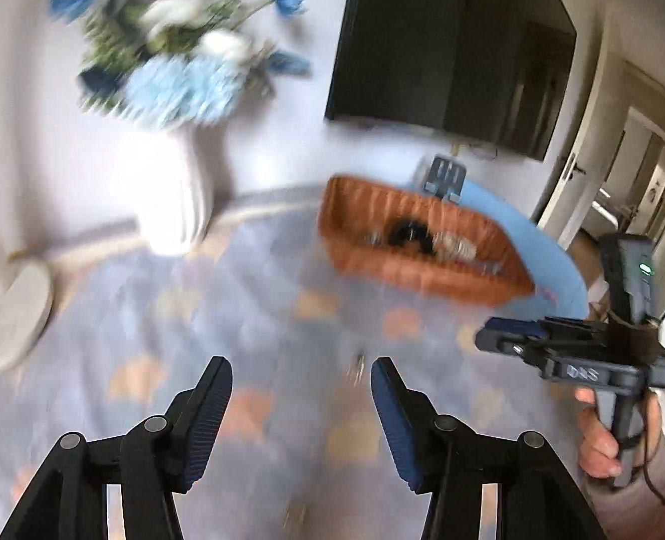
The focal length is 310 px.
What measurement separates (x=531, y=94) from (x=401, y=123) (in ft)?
1.691

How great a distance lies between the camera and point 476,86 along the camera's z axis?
0.451m

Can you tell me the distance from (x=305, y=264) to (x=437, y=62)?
0.361m

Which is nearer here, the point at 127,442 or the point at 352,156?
the point at 127,442

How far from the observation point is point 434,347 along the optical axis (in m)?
0.312

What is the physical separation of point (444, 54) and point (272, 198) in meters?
0.358

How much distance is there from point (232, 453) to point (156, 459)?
16.3cm

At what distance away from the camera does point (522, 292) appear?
1.079 ft

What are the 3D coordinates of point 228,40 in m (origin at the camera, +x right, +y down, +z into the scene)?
(-0.087, -0.207, 0.210)

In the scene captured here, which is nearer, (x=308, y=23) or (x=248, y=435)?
(x=248, y=435)

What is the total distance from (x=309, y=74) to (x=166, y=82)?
25.4cm

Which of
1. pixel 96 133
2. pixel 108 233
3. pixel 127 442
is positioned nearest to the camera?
pixel 127 442

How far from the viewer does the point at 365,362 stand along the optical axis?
0.921 ft

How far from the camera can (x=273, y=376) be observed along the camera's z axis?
0.815 feet

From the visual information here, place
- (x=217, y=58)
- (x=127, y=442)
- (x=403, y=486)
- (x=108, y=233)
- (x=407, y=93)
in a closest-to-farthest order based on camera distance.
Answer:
(x=127, y=442)
(x=403, y=486)
(x=217, y=58)
(x=108, y=233)
(x=407, y=93)

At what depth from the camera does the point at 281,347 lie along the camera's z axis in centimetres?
27.4

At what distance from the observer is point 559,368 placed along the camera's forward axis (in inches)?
5.97

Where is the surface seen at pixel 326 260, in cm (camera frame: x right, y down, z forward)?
(-0.7, -1.2, 38.8)

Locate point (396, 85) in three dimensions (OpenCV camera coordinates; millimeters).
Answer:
(92, -249, 361)

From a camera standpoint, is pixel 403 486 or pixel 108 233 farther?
pixel 108 233

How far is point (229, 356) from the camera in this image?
25.2 cm

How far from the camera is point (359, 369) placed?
0.273m

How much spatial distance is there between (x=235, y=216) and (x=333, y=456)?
0.325 meters
